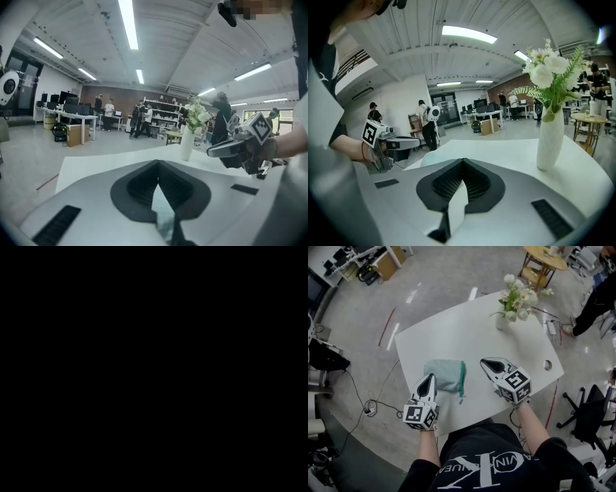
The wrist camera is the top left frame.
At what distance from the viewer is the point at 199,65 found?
213.1cm

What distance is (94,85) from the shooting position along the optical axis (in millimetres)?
4391

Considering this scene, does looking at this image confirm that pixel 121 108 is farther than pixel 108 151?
Yes

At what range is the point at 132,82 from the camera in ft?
14.44

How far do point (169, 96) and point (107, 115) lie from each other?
11.268ft

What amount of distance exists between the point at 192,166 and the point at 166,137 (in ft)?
12.84

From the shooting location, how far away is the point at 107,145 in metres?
2.27

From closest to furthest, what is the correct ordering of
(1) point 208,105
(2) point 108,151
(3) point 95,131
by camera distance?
1. (2) point 108,151
2. (3) point 95,131
3. (1) point 208,105

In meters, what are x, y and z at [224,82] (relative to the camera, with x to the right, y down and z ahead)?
(2.686, -1.547, 2.385)

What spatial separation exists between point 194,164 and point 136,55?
315.3 cm

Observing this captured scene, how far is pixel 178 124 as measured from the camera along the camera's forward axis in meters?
4.39

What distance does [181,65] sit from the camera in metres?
2.42

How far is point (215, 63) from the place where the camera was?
71.08 inches

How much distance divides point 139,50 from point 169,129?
146.67 inches

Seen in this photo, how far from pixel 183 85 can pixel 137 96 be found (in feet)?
8.56

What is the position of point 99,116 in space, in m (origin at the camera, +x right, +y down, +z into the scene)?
(-3.044, -0.340, 4.205)

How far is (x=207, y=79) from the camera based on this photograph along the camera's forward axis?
2796 mm

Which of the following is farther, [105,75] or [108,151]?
[105,75]

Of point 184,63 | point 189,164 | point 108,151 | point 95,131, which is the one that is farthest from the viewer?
point 95,131

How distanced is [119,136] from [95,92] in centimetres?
352.3

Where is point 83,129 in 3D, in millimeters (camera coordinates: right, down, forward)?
(-1876, 176, 1836)

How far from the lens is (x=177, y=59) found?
2.16 metres

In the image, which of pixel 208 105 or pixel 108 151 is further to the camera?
pixel 208 105
